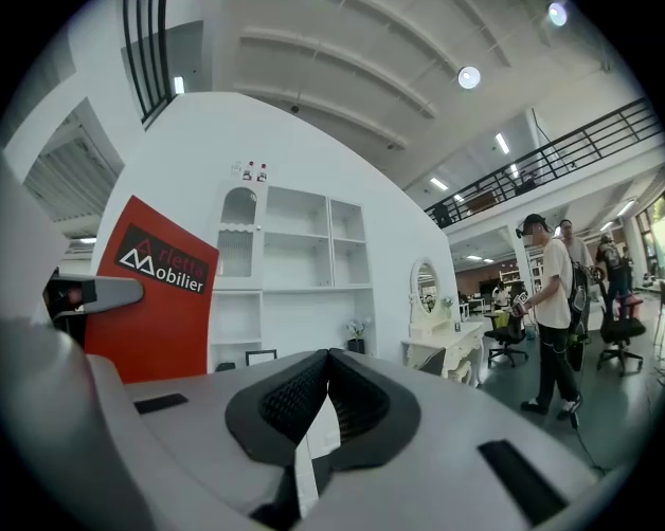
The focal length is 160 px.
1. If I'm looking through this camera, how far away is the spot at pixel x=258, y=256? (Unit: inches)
Roughly 30.4 in.
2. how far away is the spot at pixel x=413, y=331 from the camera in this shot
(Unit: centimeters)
Roughly 138.0 cm.
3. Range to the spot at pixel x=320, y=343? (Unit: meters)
Roughly 1.051 m.
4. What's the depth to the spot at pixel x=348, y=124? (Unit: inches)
Roughly 160.6 in.
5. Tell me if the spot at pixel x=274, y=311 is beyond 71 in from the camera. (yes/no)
No.
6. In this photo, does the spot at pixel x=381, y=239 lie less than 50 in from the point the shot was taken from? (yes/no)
No.
